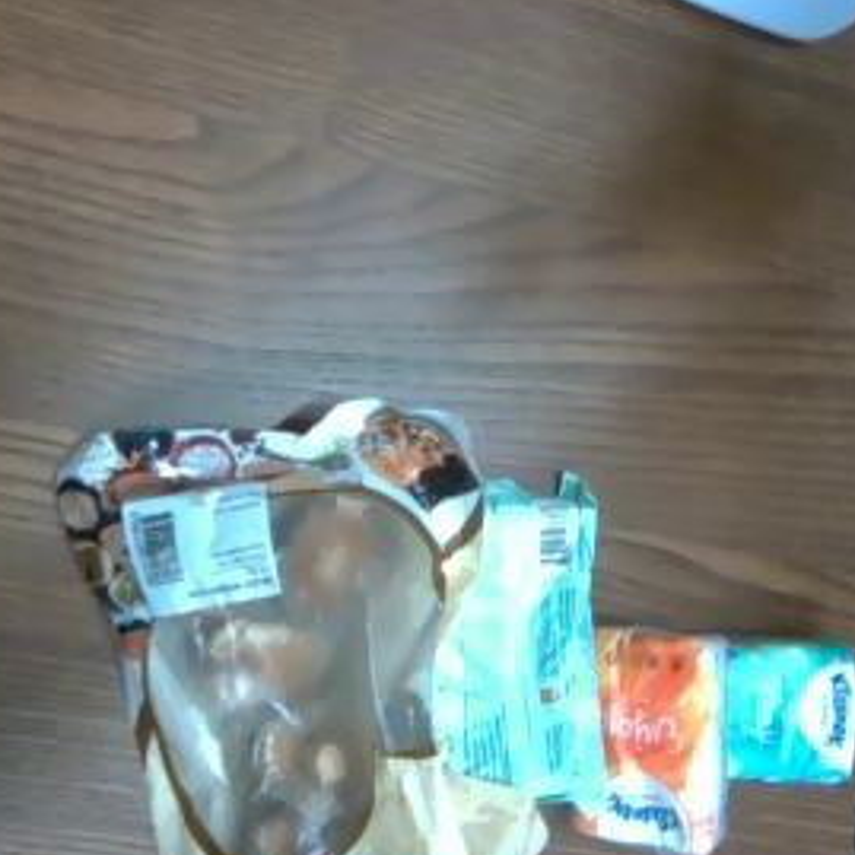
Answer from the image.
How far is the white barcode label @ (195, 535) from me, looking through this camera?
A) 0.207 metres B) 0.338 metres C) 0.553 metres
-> B) 0.338 metres
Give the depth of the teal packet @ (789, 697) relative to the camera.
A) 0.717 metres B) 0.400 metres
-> B) 0.400 metres
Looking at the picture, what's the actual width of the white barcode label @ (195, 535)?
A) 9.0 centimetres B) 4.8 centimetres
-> B) 4.8 centimetres
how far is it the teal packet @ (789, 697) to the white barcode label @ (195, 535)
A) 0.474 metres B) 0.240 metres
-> B) 0.240 metres
